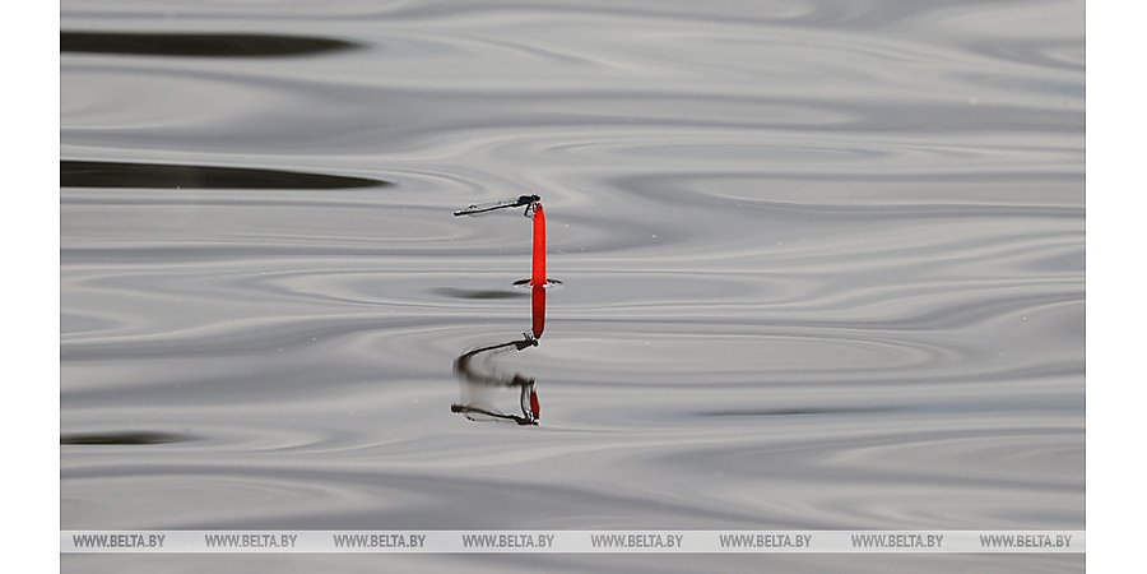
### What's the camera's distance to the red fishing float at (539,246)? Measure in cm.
approx. 55.7 cm

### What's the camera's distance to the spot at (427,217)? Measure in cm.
approx. 55.6 cm

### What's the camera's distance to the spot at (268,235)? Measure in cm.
approx. 55.5 cm

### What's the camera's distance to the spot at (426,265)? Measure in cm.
approx. 55.7 cm

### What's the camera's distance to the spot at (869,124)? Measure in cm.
approx. 55.4 cm

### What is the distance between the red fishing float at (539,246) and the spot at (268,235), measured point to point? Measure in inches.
approx. 4.0 in

